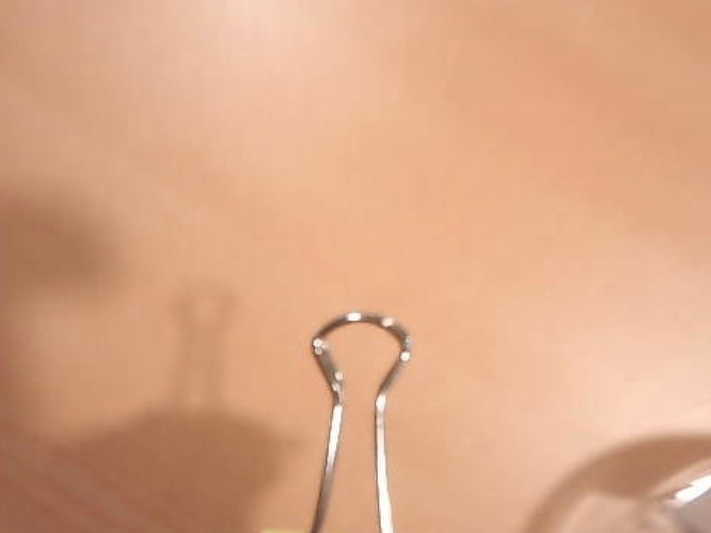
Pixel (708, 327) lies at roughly 7.0 inches from the camera.
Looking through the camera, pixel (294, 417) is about 7.1 inches away.
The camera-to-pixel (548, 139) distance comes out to 7.2 inches.
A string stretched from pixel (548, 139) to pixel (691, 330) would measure 2.5 inches.
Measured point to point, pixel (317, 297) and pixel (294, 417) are 1.3 inches apart.
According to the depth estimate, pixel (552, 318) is 7.1 inches from the camera.
